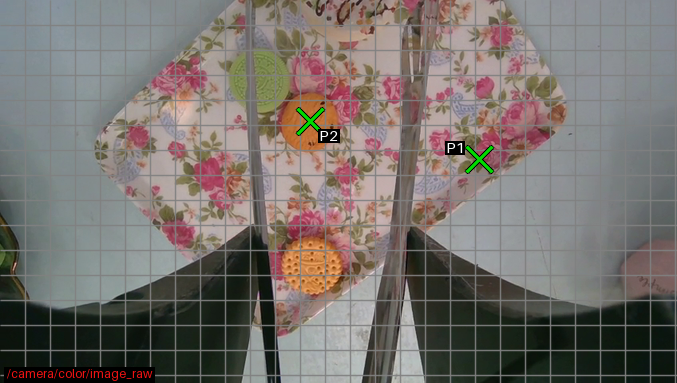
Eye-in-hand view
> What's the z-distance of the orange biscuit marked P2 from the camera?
About 25.1 cm.
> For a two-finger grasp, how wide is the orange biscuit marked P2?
About 4.3 cm.
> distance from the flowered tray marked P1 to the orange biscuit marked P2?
About 13.3 cm.
